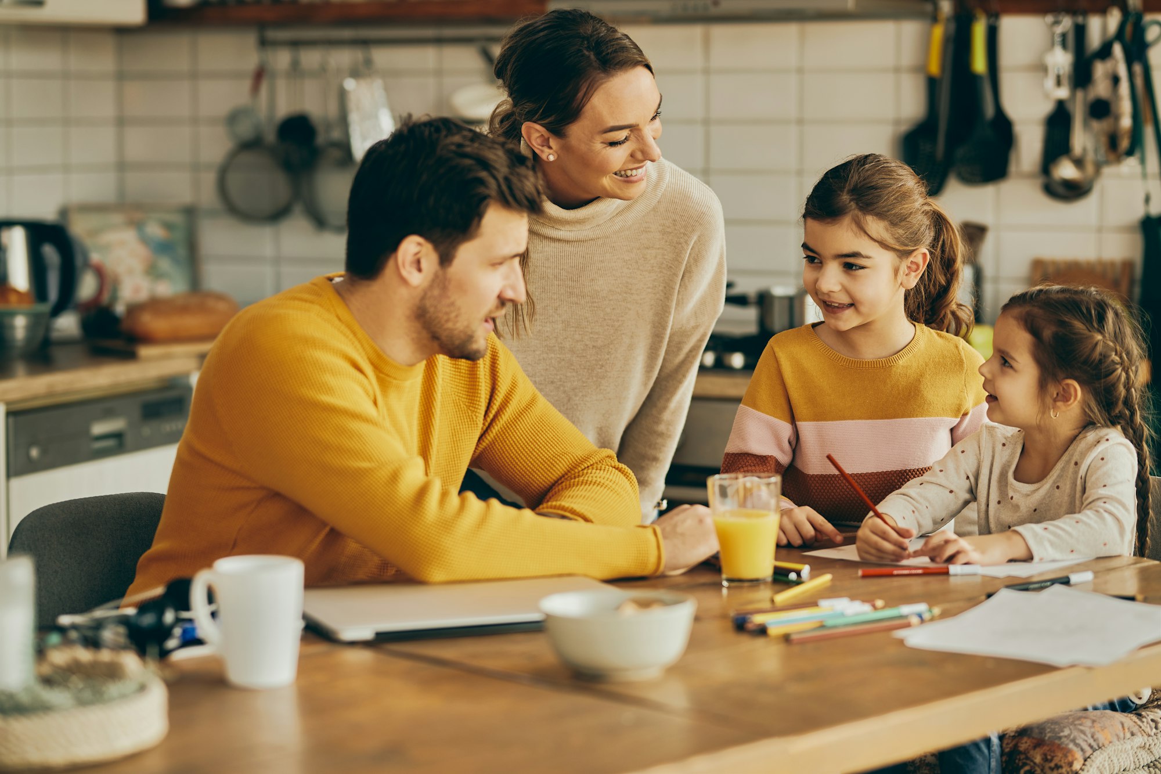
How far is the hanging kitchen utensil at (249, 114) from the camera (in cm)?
507.1
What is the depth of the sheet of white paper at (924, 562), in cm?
251.8
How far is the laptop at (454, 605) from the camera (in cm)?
231.4
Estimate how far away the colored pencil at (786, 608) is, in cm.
236.0
